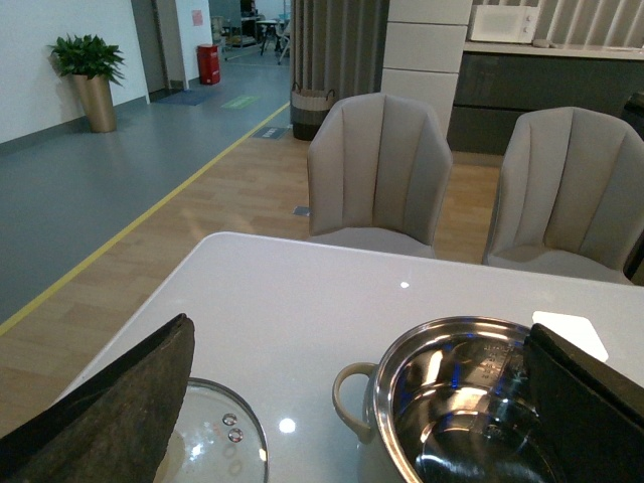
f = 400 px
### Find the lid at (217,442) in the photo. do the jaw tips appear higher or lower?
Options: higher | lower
higher

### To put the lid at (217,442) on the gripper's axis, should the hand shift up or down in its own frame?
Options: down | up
down

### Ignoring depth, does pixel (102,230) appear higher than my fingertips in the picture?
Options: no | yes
yes

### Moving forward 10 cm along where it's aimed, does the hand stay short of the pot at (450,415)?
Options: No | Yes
Yes

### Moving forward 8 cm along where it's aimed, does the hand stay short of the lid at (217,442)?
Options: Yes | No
Yes

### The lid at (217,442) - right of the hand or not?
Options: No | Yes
No

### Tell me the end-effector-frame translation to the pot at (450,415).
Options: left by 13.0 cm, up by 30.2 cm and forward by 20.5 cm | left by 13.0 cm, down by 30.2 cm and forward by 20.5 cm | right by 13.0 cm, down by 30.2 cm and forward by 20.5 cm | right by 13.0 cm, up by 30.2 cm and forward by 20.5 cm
right by 13.0 cm, down by 30.2 cm and forward by 20.5 cm

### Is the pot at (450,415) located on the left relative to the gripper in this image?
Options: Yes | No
No

